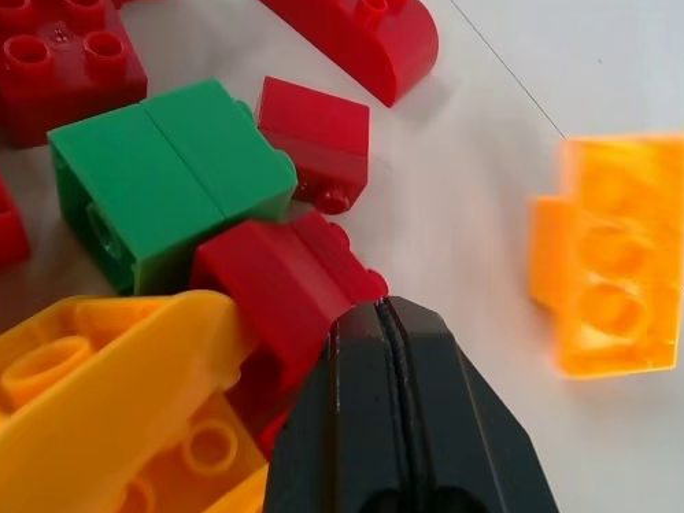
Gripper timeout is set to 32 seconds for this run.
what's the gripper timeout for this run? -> 32 seconds
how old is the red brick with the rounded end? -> Can't tell its age from a photo.
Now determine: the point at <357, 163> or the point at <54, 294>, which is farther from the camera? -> The point at <357, 163>.
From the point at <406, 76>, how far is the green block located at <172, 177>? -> About 0.094 meters, straight-line.
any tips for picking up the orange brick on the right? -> Grip it by two opposite flat sides and avoid closing on the studs.
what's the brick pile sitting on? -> a whitish flat surface
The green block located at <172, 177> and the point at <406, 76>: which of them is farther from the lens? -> The point at <406, 76>.
